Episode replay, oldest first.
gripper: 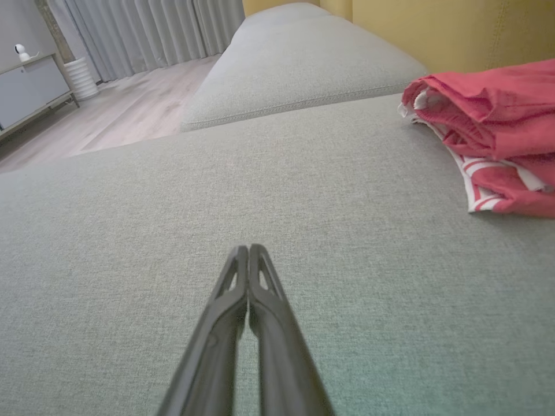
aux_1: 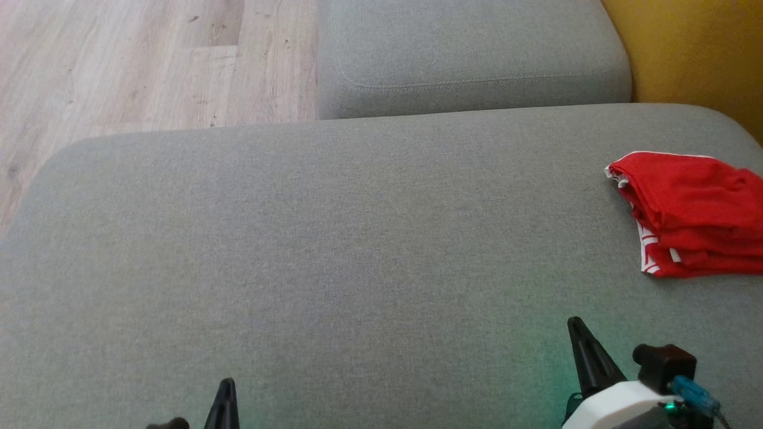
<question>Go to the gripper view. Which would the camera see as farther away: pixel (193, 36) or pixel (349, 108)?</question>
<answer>pixel (193, 36)</answer>
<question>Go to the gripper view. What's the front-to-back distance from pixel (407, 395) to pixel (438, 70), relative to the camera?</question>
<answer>roughly 49.4 centimeters</answer>
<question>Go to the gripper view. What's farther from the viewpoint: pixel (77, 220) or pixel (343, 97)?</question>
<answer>pixel (343, 97)</answer>
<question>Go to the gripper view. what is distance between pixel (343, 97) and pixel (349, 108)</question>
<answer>roughly 19.7 centimeters</answer>
